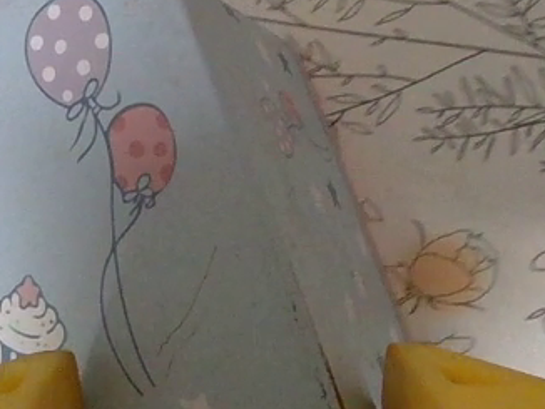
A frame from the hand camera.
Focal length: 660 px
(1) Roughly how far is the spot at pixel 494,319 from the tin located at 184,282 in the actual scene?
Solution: roughly 8.7 centimeters
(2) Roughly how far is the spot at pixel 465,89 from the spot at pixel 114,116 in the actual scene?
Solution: roughly 8.9 centimeters
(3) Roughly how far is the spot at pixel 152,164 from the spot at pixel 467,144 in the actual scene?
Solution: roughly 8.6 centimeters
